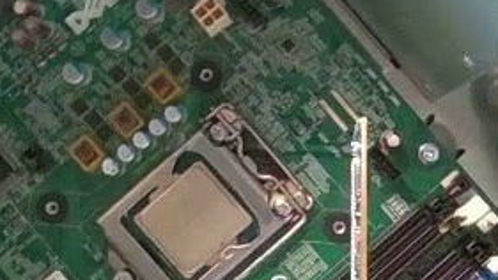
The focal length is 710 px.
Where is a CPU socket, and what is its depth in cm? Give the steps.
Position in the image: (197, 225)
Opposite edges: (154, 168), (249, 271)
Apparent span = sqrt((249 - 154)**2 + (271 - 168)**2) = 140 px
Actual span ~ 5.1 cm
Depth = focal length * actual span / apparent span = 710 * 5.1 / 140 = 25.9 cm
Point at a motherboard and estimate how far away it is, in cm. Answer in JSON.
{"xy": [50, 270], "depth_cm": 25.8}
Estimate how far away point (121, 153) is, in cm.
25.2
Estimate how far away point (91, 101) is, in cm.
26.0
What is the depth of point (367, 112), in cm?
26.4
